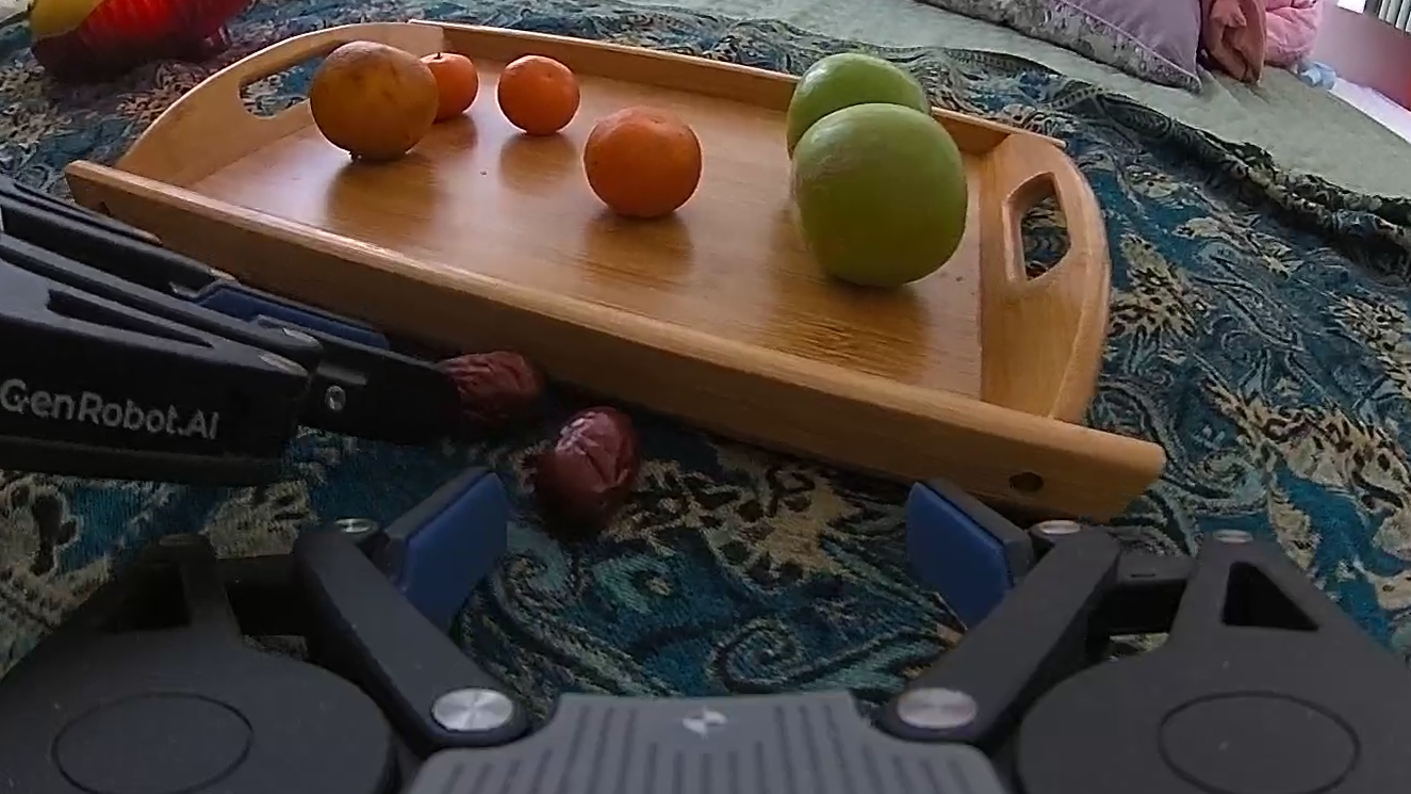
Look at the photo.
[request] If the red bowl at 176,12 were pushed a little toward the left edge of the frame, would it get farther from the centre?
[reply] yes
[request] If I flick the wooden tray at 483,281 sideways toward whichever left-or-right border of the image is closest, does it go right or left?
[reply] left
